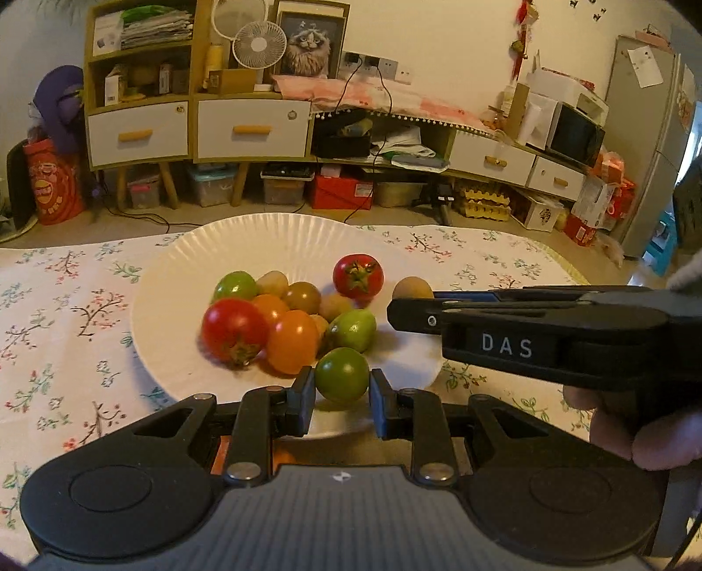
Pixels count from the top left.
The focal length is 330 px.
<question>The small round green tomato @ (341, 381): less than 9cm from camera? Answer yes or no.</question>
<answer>no</answer>
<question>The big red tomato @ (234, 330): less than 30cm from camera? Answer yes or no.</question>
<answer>yes</answer>
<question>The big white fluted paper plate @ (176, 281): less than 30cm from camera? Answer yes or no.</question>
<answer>yes</answer>
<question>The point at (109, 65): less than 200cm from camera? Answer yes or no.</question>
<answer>yes</answer>
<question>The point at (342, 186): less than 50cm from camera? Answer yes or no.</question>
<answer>no</answer>
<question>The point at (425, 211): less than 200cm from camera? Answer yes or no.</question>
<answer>yes</answer>
